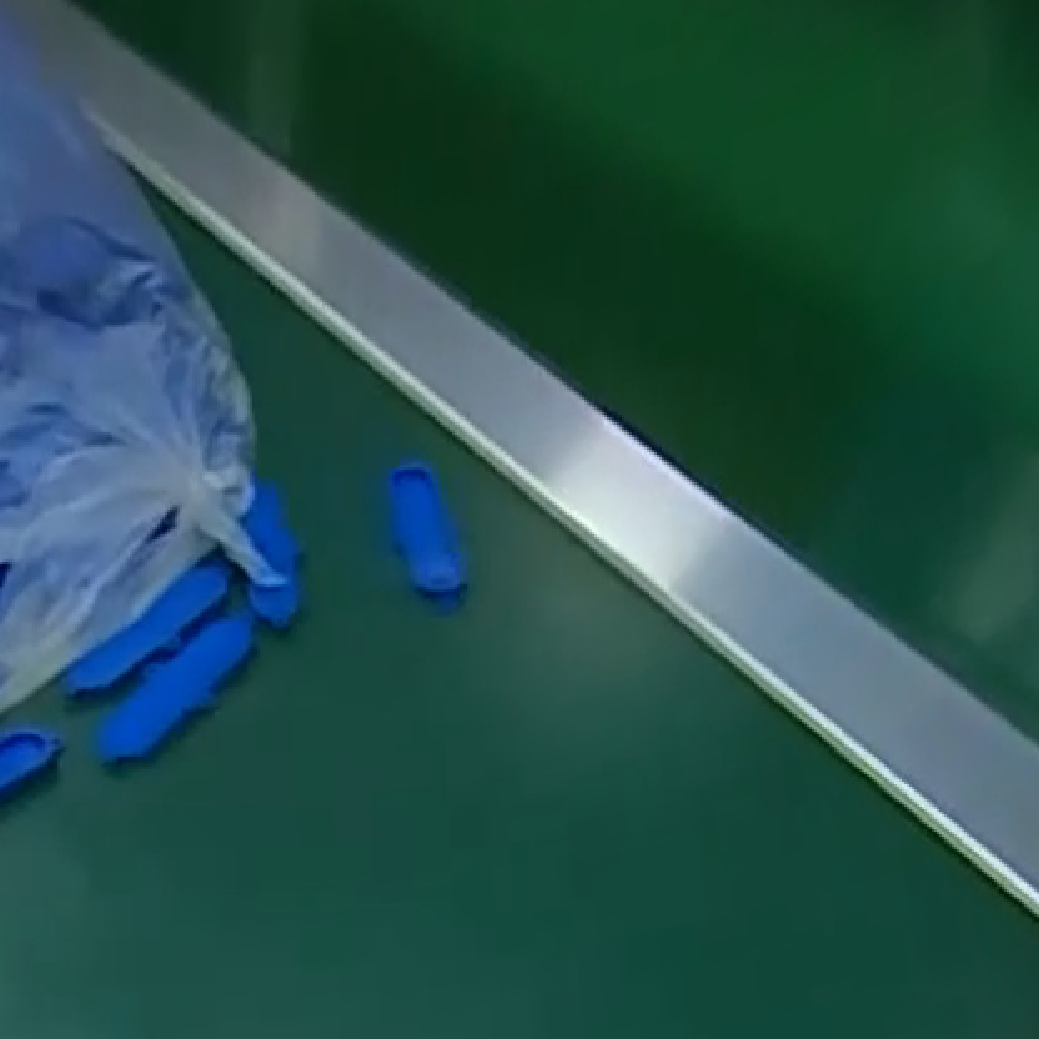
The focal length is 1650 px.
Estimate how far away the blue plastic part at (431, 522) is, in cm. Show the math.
Opposite edges: (399, 465), (448, 601)
True size ≈ 4.2 cm
Size in the image = √((448 − 399)² + (601 − 465)²) = 145 px
Distance = focal length × true size ÷ size in the image = 1650 × 4.2 ÷ 145 = 47.8 cm
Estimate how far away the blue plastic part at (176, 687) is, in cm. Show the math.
Opposite edges: (99, 755), (254, 622)
True size ≈ 5.5 cm
Size in the image = √((254 − 99)² + (755 − 622)²) = 204 px
Distance = focal length × true size ÷ size in the image = 1650 × 5.5 ÷ 204 = 44.5 cm
